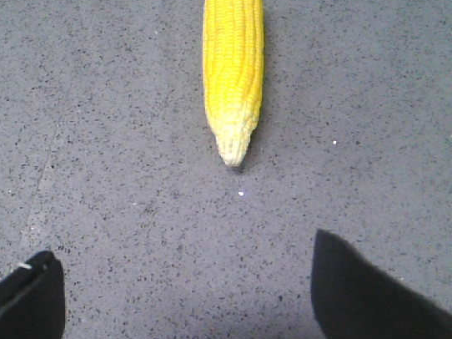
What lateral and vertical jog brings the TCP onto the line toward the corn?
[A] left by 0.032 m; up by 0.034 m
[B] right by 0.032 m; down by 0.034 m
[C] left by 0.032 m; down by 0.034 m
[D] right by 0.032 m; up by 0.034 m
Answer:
[D] right by 0.032 m; up by 0.034 m
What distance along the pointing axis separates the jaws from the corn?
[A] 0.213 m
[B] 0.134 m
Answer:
[A] 0.213 m
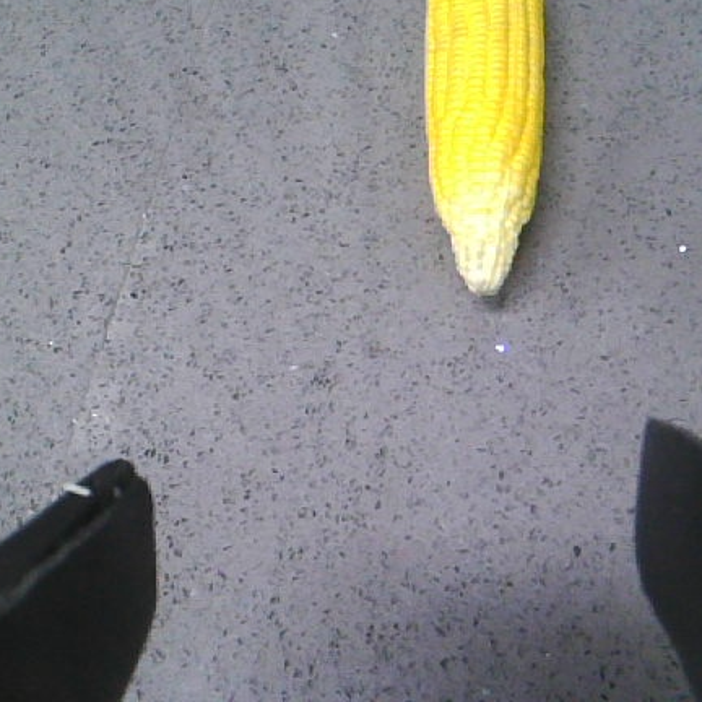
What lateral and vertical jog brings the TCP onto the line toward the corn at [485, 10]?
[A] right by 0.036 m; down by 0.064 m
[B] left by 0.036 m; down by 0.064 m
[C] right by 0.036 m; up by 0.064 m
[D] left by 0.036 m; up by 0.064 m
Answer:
[C] right by 0.036 m; up by 0.064 m
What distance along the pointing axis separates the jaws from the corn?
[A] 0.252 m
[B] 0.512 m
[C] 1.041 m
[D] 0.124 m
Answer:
[A] 0.252 m
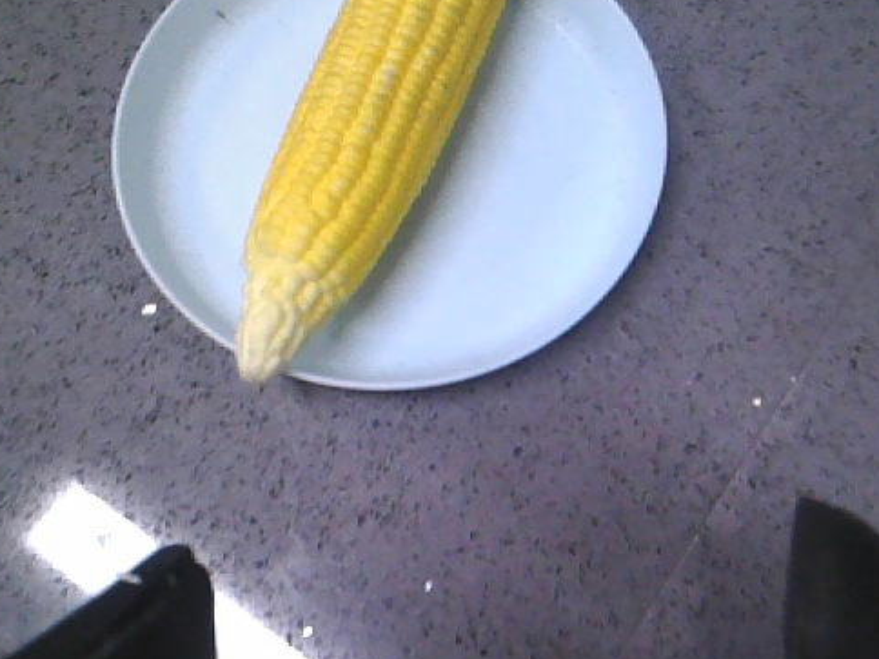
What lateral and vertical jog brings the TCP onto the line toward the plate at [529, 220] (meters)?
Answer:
Right by 0.009 m; up by 0.006 m.
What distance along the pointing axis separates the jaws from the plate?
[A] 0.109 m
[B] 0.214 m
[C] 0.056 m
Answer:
[B] 0.214 m
